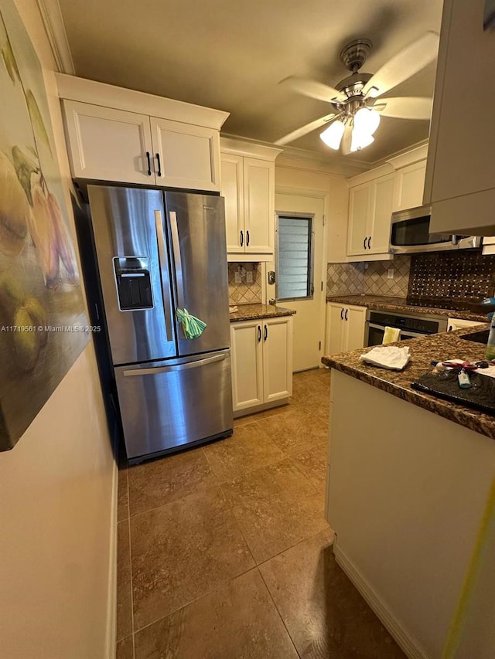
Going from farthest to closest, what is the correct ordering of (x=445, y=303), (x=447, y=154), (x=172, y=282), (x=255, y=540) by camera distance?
(x=445, y=303), (x=172, y=282), (x=255, y=540), (x=447, y=154)

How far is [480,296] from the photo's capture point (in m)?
2.55

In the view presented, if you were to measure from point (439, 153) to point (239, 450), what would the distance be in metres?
2.01

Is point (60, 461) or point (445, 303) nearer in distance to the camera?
point (60, 461)

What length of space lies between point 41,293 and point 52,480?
1.46 ft

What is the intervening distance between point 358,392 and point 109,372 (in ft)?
5.53

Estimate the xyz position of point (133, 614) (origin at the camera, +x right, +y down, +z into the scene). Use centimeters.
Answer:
(-46, 115, 106)

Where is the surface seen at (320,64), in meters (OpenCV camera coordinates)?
(0.46, -1.66, 1.65)

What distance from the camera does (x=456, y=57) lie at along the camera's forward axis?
0.62 metres

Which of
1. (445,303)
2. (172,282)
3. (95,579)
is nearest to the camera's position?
(95,579)

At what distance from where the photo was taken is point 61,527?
65cm

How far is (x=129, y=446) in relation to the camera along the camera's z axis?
5.99 feet

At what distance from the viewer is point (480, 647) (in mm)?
660

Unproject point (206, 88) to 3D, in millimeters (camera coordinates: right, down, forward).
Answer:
(-289, -1716, 1869)

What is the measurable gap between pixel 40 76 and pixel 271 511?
85.6 inches

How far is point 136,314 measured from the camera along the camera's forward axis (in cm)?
167

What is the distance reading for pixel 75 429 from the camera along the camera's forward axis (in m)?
0.89

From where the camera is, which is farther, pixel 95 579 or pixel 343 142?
pixel 343 142

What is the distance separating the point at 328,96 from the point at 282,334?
1751 mm

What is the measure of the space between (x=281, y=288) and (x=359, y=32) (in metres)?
2.09

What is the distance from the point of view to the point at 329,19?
134 cm

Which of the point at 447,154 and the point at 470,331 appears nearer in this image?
the point at 447,154

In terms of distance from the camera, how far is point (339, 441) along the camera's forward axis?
3.72 ft
